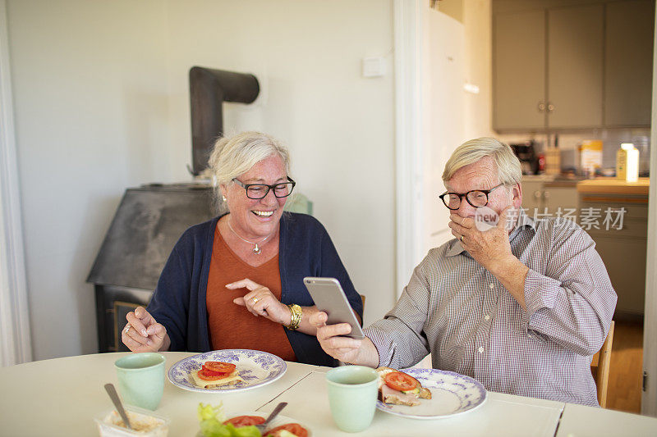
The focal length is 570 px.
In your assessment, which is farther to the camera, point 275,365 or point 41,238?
point 41,238

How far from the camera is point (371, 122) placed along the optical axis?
8.97 feet

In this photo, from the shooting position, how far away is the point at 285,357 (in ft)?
5.75

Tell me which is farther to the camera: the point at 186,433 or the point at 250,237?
the point at 250,237

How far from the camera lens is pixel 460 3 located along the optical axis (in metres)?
3.81

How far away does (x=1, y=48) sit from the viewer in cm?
246

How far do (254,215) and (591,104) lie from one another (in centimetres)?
373

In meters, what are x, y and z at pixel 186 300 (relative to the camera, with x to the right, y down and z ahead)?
(-0.46, 0.26, 1.84)

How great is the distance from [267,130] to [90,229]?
41.6 inches

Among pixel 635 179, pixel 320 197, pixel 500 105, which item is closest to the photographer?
pixel 320 197

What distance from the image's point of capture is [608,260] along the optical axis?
3.96 meters

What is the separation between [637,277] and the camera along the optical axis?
3.88 meters

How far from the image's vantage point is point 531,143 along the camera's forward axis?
489 centimetres

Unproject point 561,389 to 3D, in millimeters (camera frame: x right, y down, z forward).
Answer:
(552, 405, 1357)

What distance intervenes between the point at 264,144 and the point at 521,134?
381cm

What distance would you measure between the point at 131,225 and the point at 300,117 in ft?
3.28

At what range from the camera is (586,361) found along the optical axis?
1363 millimetres

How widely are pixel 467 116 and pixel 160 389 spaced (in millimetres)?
3256

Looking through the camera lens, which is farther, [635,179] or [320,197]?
[635,179]

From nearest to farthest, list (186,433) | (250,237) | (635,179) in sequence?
1. (186,433)
2. (250,237)
3. (635,179)

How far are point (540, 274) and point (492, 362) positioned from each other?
258 mm

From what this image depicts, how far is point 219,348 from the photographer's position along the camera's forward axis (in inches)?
70.7

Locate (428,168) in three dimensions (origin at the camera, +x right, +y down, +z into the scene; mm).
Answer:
(490, -246, 2814)
